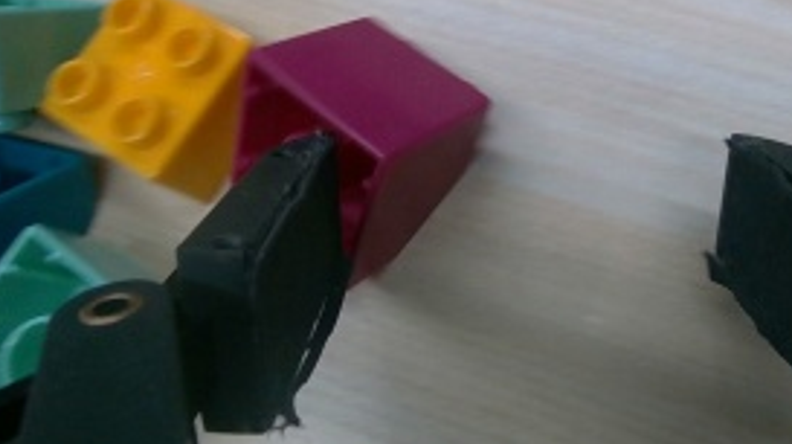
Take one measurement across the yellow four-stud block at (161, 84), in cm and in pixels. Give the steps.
Real size ≈ 3.1 cm
Edge pixels: (119, 163), (200, 13)
Apparent size = √((200 - 119)² + (163 - 13)²) = 170 px
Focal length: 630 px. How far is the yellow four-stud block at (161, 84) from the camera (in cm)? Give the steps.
Distance from the camera = focal length · real size / apparent size = 630 · 3.1 / 170 = 11.5 cm
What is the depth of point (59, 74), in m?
0.12
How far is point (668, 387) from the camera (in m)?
0.10
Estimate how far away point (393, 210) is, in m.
0.09
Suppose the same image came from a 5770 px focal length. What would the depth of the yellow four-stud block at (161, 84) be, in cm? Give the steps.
Distance from the camera = focal length · real size / apparent size = 5770 · 3.1 / 170 = 105.2 cm
